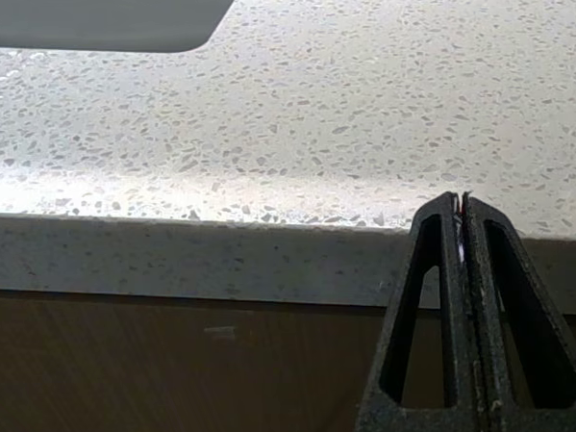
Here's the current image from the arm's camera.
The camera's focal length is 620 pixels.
Point x=524, y=139 is how far from the camera?
Options: 37 in | 8 in | 18 in

8 in

Guess how far point x=306, y=72 is from the lens.
Options: 11 in | 17 in

11 in

Estimate the distance between the camera and point x=26, y=384.
Options: 10 in | 18 in

10 in

Does point x=468, y=80 or point x=535, y=196 sit farther from the camera?
Options: point x=468, y=80 | point x=535, y=196

point x=468, y=80

Judging from the image, how far is point x=304, y=286 from point x=524, y=139?
Options: 8 in | 4 in | 2 in | 1 in

4 in

